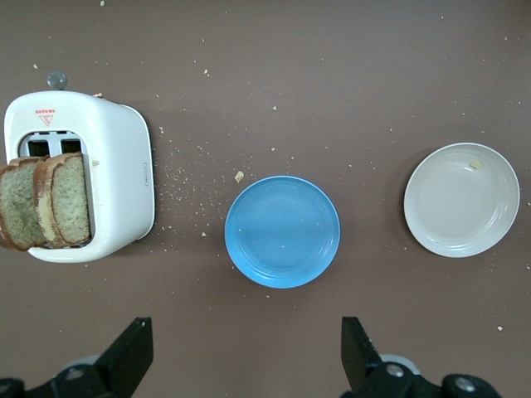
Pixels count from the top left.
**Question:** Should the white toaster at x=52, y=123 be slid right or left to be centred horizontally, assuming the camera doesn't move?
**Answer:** right

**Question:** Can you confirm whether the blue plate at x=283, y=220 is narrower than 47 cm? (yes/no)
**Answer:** yes

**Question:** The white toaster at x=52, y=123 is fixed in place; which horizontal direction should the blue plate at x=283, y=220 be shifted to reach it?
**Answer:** left

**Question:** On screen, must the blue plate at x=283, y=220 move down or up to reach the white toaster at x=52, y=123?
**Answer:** up

